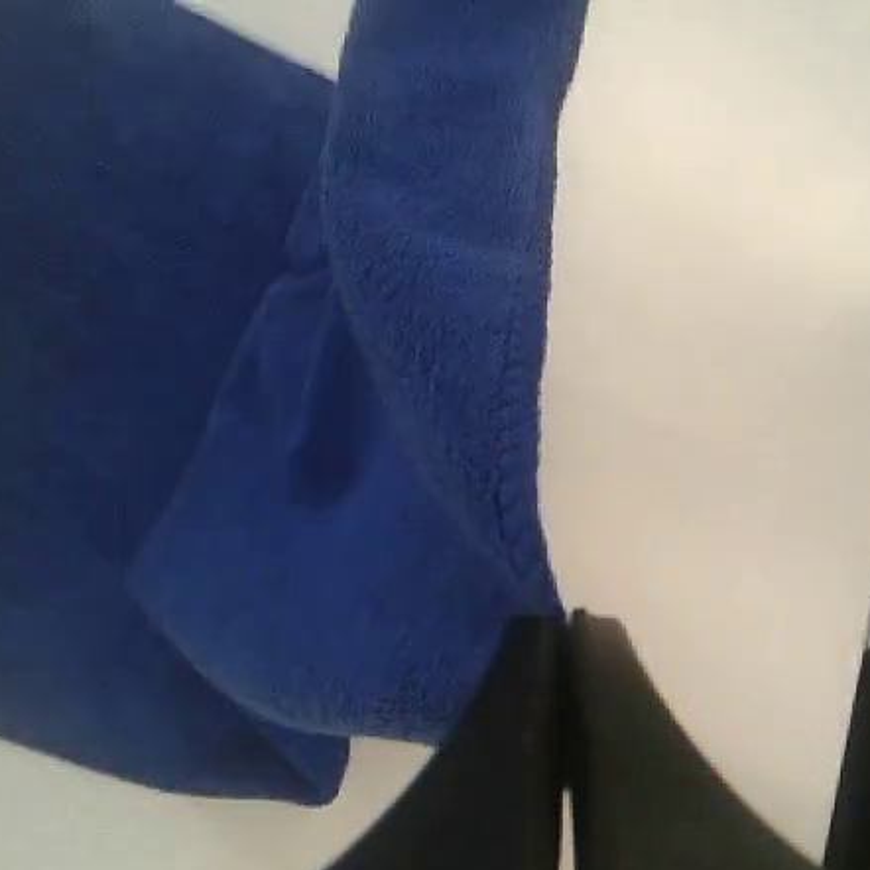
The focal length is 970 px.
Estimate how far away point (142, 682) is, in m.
0.329
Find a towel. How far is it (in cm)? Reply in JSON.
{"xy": [152, 638], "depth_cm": 33.2}
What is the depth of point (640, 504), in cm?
42.1
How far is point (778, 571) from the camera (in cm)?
42.9
